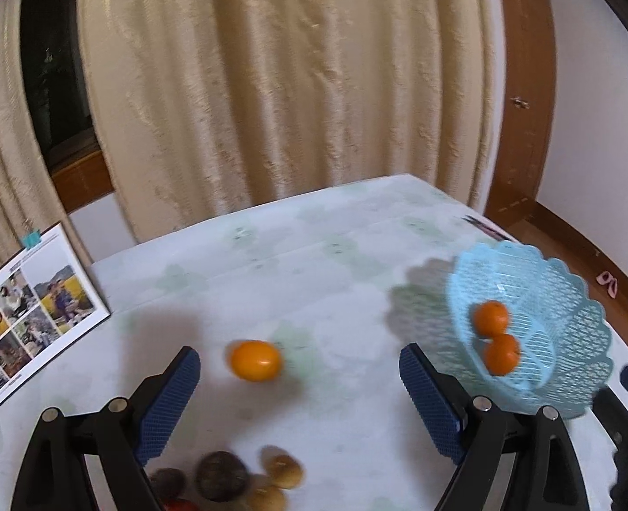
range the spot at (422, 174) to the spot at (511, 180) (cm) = 115.2
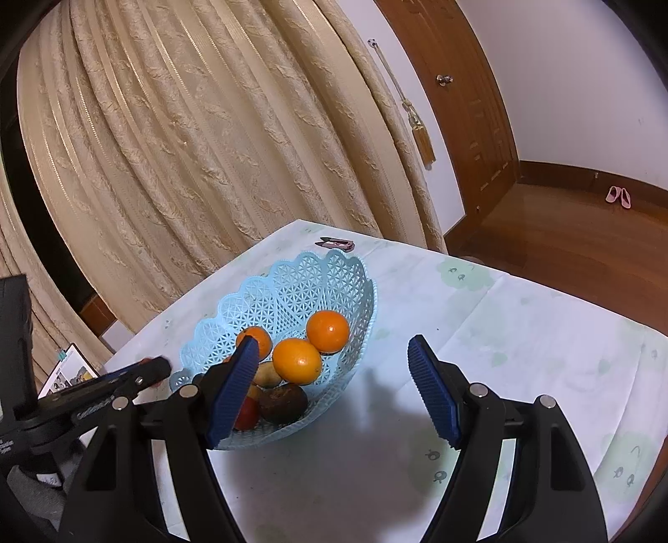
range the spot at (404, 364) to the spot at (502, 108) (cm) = 228.1
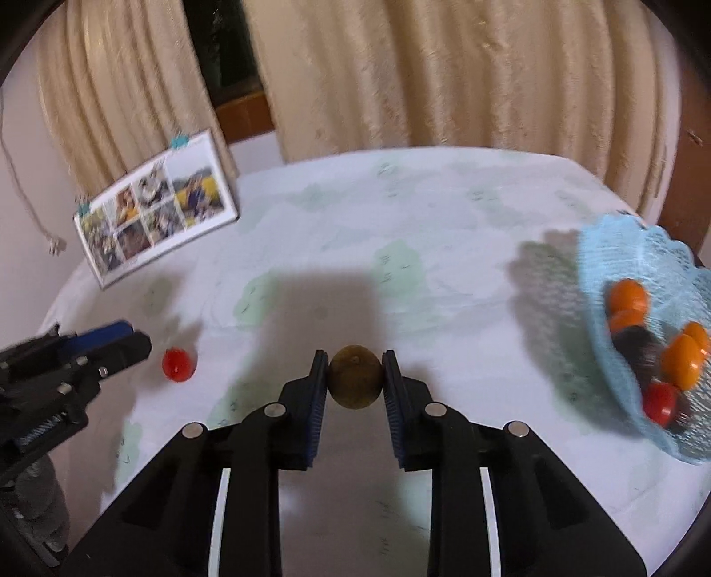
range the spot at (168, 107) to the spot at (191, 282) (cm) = 52.2
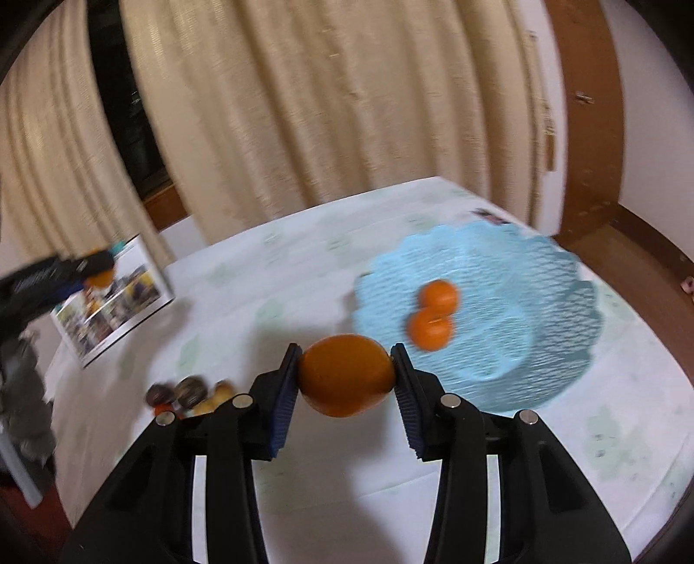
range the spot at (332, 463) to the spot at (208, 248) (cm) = 46.8
